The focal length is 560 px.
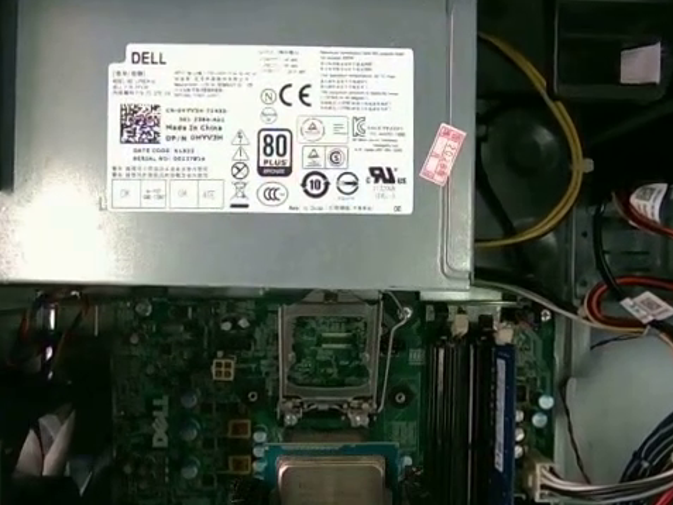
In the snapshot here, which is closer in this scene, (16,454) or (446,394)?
(16,454)

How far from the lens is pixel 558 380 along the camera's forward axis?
30.5 cm

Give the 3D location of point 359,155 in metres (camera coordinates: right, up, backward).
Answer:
(0.006, 0.025, -0.145)

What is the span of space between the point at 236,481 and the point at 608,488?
172 millimetres

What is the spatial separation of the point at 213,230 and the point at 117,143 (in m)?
0.033

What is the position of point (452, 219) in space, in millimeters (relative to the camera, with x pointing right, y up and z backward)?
(30, 8, -146)

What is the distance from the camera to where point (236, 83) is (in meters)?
0.142

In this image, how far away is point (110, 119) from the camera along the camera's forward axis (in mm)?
139

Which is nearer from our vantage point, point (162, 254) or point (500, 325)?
point (162, 254)

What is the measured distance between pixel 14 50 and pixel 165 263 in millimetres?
66

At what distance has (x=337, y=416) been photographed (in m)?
0.282

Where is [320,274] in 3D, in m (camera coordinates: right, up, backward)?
(-0.004, -0.006, -0.143)

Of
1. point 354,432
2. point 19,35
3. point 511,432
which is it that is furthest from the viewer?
point 354,432

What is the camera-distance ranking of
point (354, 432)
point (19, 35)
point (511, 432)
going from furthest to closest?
1. point (354, 432)
2. point (511, 432)
3. point (19, 35)

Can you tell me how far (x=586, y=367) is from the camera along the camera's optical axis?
0.992 ft

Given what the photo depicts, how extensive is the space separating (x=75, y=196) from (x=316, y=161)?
0.202 ft

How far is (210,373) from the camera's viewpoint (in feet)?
0.908

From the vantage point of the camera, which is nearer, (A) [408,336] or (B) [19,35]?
(B) [19,35]

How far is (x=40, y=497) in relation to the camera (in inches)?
6.57

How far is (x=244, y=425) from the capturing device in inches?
10.71

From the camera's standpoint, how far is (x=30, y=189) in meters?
0.136

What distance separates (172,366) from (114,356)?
2.9 cm

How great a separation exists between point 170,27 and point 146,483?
0.735ft
